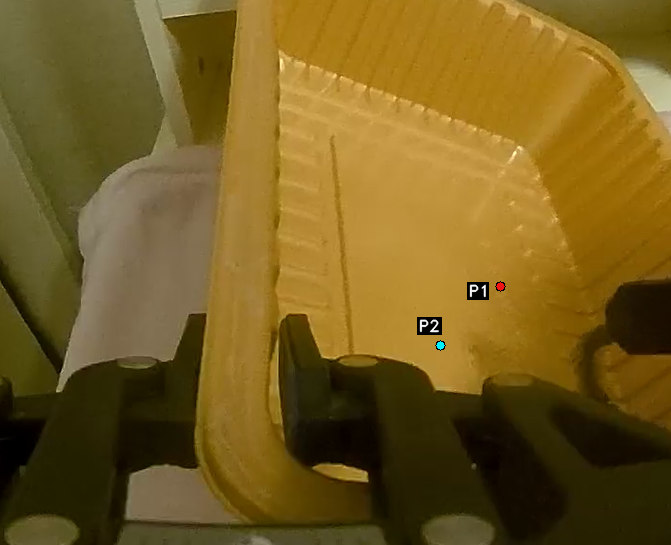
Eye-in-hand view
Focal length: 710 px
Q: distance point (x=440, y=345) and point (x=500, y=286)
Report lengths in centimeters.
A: 5 cm
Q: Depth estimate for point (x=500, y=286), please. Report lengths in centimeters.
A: 28 cm
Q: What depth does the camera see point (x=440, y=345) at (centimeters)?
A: 24 cm
